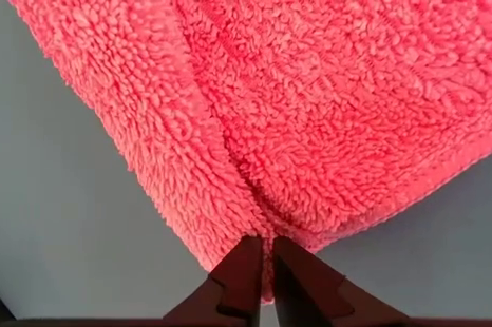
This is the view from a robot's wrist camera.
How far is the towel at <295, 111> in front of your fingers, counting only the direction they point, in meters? Depth-wise, along the approach, the towel at <295, 111> lies in front of the fingers by 0.007 meters.
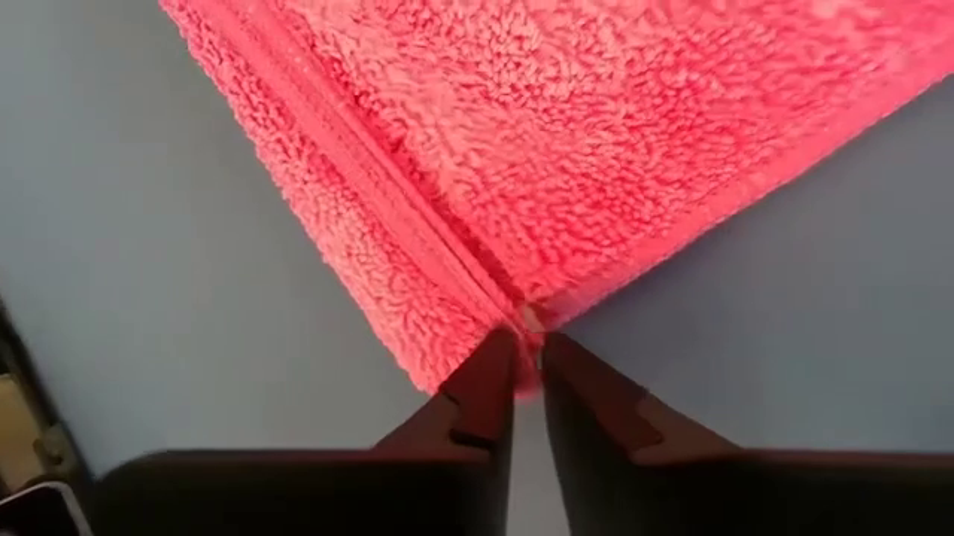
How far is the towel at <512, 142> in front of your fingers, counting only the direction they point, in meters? Depth-wise, along the approach, the towel at <512, 142> lies in front of the fingers by 0.018 meters.
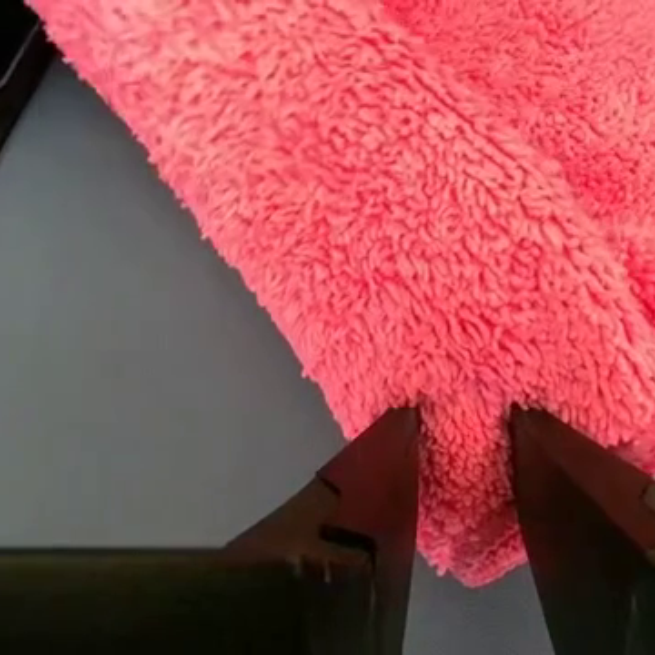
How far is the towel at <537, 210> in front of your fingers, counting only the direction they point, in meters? Depth-wise, along the approach, the towel at <537, 210> lies in front of the fingers by 0.009 meters.
